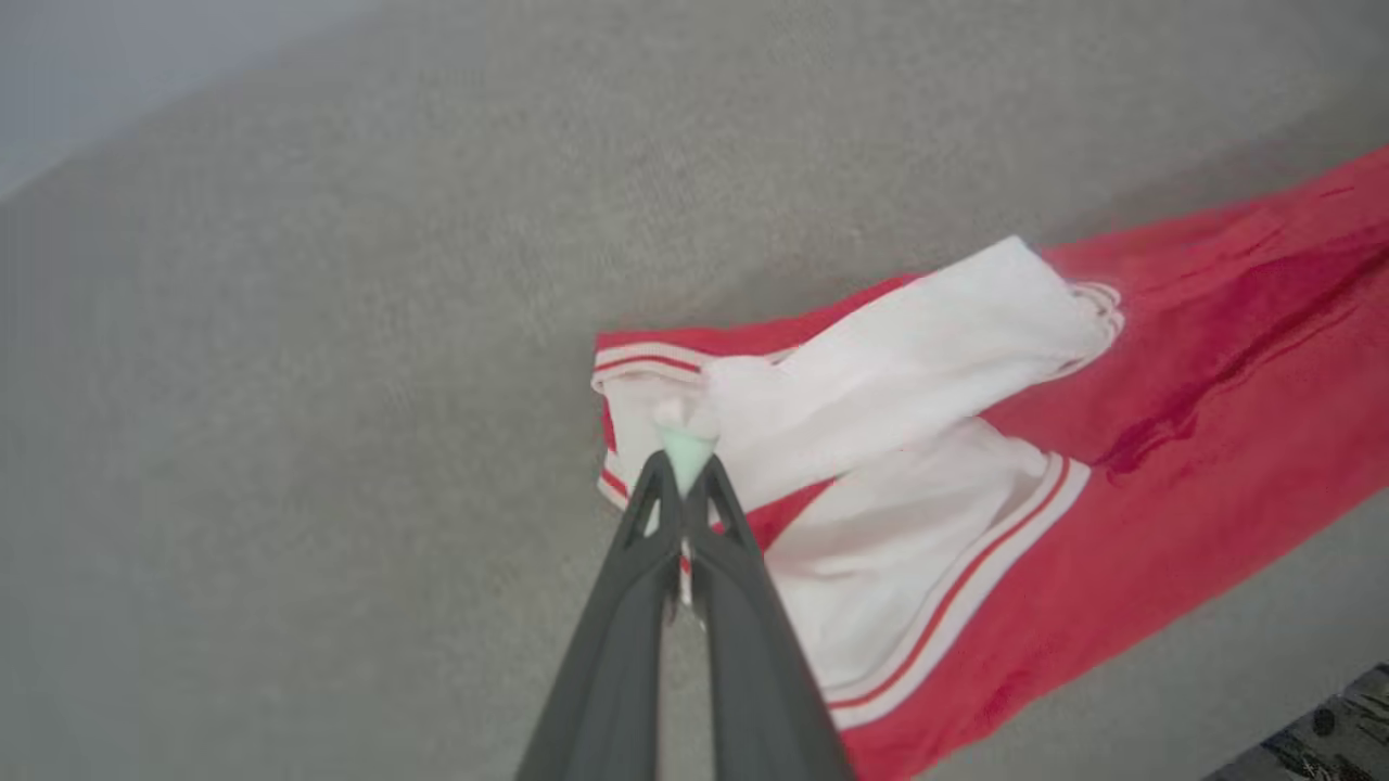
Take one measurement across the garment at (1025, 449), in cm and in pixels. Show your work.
Real span ≈ 18.5 cm
Opposite edges: (983, 271), (1078, 674)
Apparent span = √((1078 - 983)² + (674 - 271)²) = 414 px
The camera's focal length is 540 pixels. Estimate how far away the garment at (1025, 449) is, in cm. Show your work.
Distance from the camera = focal length · real span / apparent span = 540 · 18.5 / 414 = 24.1 cm
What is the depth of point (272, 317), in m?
0.256
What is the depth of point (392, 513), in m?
0.233
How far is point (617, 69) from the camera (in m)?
0.280
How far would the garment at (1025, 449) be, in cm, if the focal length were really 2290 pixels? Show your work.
Distance from the camera = focal length · real span / apparent span = 2290 · 18.5 / 414 = 102.3 cm
